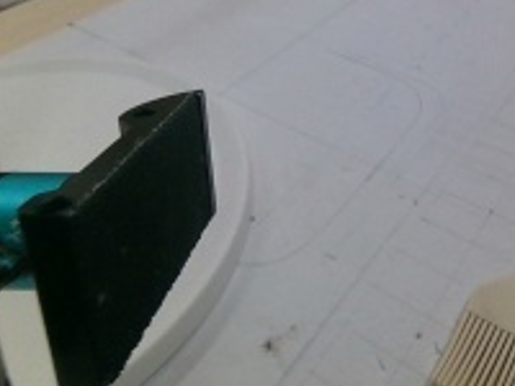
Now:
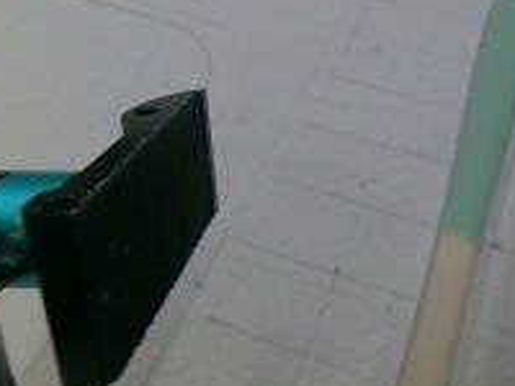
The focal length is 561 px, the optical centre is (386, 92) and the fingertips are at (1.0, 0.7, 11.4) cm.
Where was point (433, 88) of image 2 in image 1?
out of view
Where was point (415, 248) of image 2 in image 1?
out of view
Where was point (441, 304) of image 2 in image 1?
out of view
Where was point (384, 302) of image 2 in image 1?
out of view
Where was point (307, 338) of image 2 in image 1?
[473, 237]
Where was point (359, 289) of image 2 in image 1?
[502, 221]
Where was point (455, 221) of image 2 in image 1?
out of view
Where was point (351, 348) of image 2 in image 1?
[497, 246]
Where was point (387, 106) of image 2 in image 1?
out of view
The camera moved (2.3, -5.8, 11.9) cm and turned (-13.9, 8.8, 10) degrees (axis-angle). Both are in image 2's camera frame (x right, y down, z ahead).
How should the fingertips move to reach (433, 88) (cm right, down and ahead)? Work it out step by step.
Match in image 1: out of view, so can't triangulate
Depth by eye ≈ 17.6 cm
Right of the camera = (x - centre x) · depth / focal length = (433 - 386) · 17.6 / 561 = 1.5 cm
Down from the camera = (y - centre y) · depth / focal length = (88 - 92) · 17.6 / 561 = -0.1 cm
From the fingertips = (right, down, depth) - fingertips = (1.5, -0.1, 17.6) - (1.0, 0.7, 11.4) = (0.5, -0.8, 6.2) cm
Would the fingertips close on that exact spot? no
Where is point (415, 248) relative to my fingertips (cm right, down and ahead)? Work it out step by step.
Match in image 1: out of view, so can't triangulate
Depth by eye ≈ 14.2 cm
Right of the camera = (x - centre x) · depth / focal length = (415 - 386) · 14.2 / 561 = 0.7 cm
Down from the camera = (y - centre y) · depth / focal length = (248 - 92) · 14.2 / 561 = 3.9 cm
From the fingertips = (right, down, depth) - fingertips = (0.7, 3.9, 14.2) - (1.0, 0.7, 11.4) = (-0.3, 3.2, 2.8) cm
Would the fingertips close on that exact spot? no
